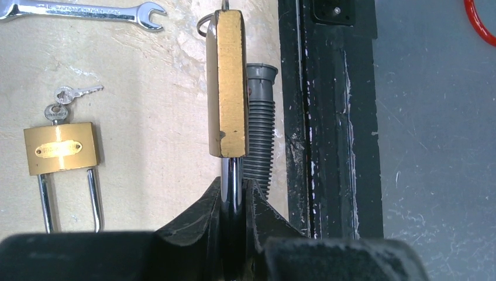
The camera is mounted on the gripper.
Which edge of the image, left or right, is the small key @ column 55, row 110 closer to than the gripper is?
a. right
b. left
b
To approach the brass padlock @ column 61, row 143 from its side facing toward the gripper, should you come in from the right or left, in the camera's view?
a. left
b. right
b
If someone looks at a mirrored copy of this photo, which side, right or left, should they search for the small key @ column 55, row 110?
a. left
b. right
b
